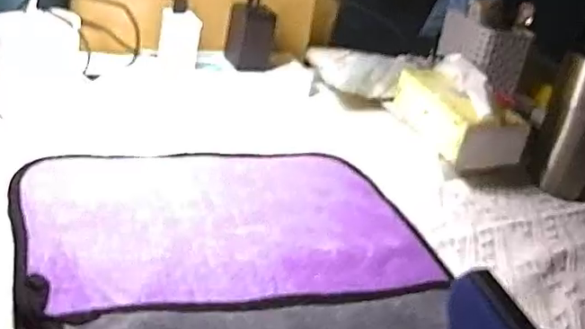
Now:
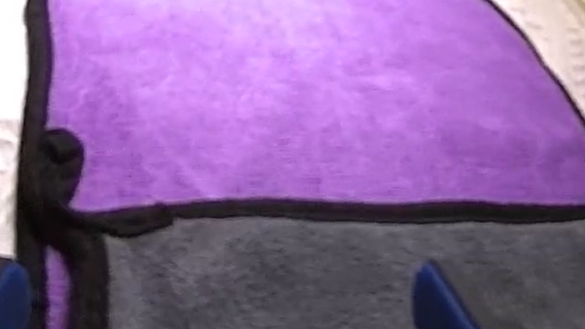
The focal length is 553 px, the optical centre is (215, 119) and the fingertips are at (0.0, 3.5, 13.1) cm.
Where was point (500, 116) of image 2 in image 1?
[335, 239]
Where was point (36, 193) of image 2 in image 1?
[24, 306]
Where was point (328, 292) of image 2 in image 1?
out of view
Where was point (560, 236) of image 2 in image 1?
[376, 308]
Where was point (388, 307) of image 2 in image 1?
out of view
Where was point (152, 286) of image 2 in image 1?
out of view
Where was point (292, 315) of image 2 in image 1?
out of view
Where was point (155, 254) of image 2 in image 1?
out of view
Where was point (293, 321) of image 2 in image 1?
out of view
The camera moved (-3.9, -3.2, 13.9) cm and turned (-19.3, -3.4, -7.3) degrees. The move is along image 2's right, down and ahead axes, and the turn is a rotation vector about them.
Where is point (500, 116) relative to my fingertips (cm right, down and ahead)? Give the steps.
Same point in image 1: (335, 239)
Lens distortion: too large to triangulate
Depth by eye ≈ 25.7 cm
Right of the camera ≈ 14.6 cm
Down from the camera ≈ -0.2 cm
Offset = (right, down, depth) − fingertips = (14.6, -0.2, 25.7) − (0.0, 3.5, 13.1) = (14.6, -3.7, 12.6) cm
Between the fingers? no
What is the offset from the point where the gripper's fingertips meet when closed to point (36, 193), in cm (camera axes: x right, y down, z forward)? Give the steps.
Same point in image 1: (24, 306)
Lens distortion: too large to triangulate
Depth by eye ≈ 16.4 cm
Right of the camera ≈ -5.6 cm
Down from the camera ≈ 2.3 cm
Offset = (right, down, depth) − fingertips = (-5.6, 2.3, 16.4) − (0.0, 3.5, 13.1) = (-5.6, -1.2, 3.3) cm
Between the fingers? no
